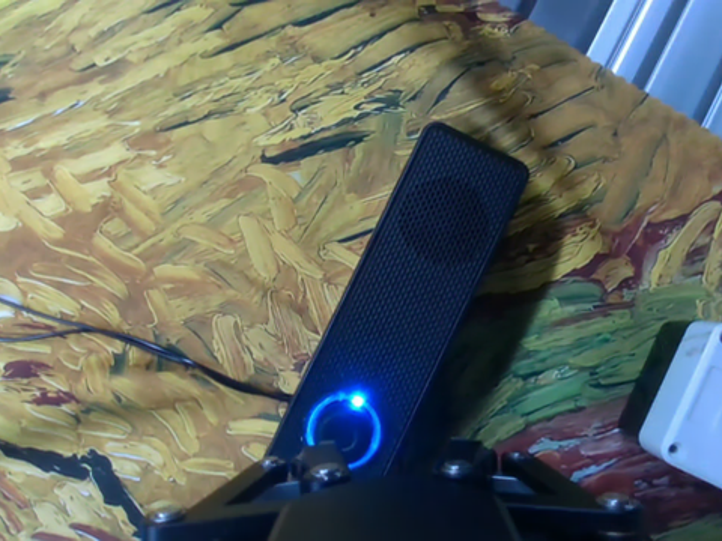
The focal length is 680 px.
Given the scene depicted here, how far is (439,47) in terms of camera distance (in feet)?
1.27

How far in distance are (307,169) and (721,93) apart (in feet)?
0.80

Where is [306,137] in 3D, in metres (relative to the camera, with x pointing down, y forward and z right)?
(-0.076, 0.389, -0.031)

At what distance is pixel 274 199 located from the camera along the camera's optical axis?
1.278 feet

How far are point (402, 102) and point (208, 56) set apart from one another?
0.375 feet

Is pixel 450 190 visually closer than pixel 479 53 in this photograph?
Yes

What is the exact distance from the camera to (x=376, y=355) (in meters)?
0.33

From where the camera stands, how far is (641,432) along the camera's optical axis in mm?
334

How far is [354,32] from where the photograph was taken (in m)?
0.39

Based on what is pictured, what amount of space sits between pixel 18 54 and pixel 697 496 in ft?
1.49

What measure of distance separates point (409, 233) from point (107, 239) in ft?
0.58

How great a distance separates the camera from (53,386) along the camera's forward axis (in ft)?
1.27

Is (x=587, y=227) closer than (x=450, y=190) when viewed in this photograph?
No

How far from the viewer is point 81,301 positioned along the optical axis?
39.3 centimetres

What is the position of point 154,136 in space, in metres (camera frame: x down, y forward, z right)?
(-0.077, 0.396, -0.117)

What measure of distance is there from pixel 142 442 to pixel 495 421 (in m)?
0.20

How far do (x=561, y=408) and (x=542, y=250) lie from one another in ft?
0.29

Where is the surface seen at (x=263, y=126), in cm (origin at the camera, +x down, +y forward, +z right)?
(-8.2, 39.2, -5.5)

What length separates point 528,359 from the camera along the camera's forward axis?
0.38 metres

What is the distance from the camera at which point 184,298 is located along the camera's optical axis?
39.1cm
